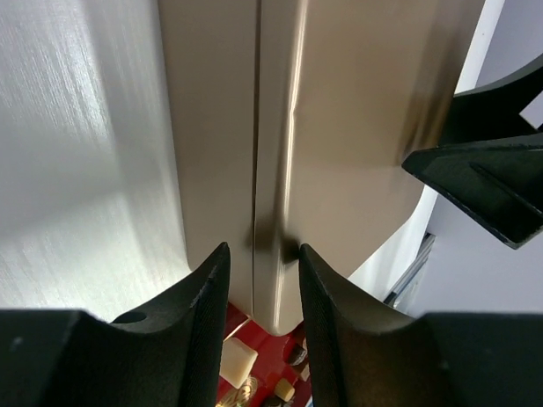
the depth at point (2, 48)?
10.2 cm

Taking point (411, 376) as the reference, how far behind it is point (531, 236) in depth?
15.4 cm

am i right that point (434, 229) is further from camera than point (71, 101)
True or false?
true

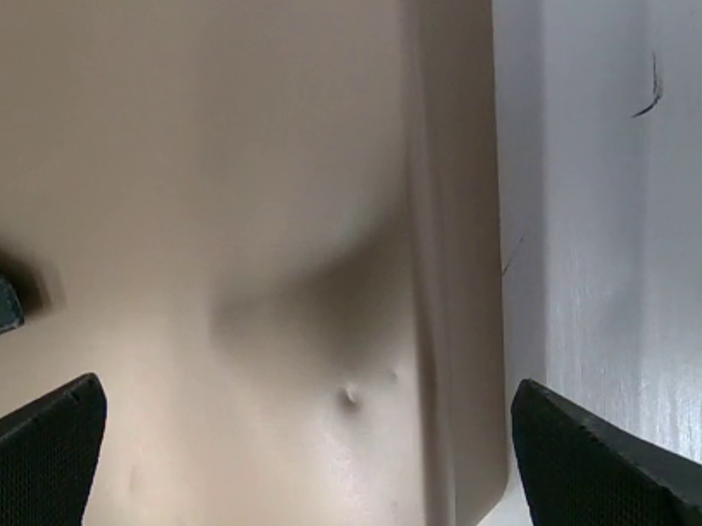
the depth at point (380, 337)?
15.7 cm

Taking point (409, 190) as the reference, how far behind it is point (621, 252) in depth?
3.4 cm

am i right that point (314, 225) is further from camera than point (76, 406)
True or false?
true

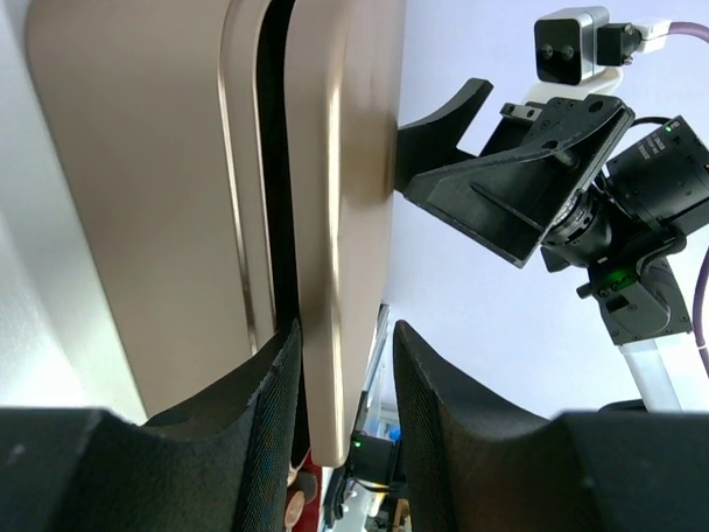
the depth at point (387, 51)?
19.0 cm

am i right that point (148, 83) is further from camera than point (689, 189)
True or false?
false

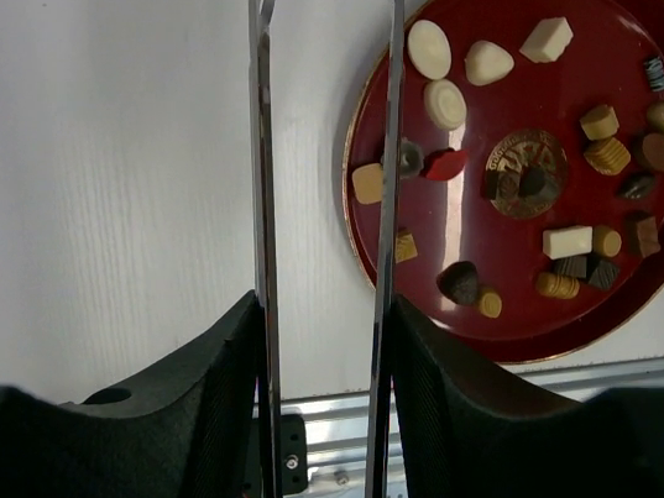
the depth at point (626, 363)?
44.2 cm

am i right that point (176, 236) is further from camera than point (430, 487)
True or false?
true

